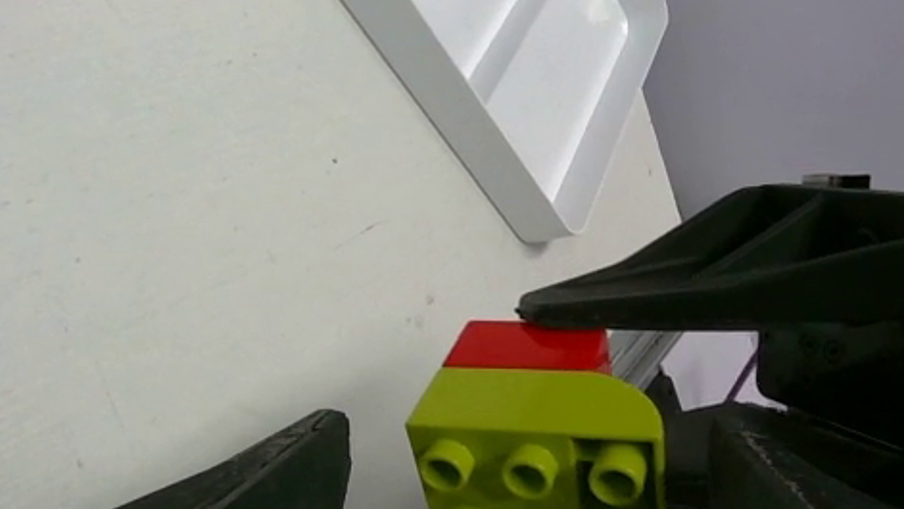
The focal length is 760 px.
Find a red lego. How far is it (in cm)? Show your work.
Position in the image: (513, 346)
Edge pixels: (456, 343), (607, 348)
Apparent span = sqrt((607 - 456)**2 + (348 - 343)**2) = 151 px
Real span ~ 3.2 cm
Depth = focal length * real span / apparent span = 760 * 3.2 / 151 = 16.1 cm
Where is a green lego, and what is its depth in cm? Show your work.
Position in the image: (538, 461)
Edge pixels: (418, 463), (663, 470)
Apparent span = sqrt((663 - 418)**2 + (470 - 463)**2) = 245 px
Real span ~ 4.4 cm
Depth = focal length * real span / apparent span = 760 * 4.4 / 245 = 13.6 cm
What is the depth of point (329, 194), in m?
0.358
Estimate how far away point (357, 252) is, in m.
0.370
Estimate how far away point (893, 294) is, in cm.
14.5
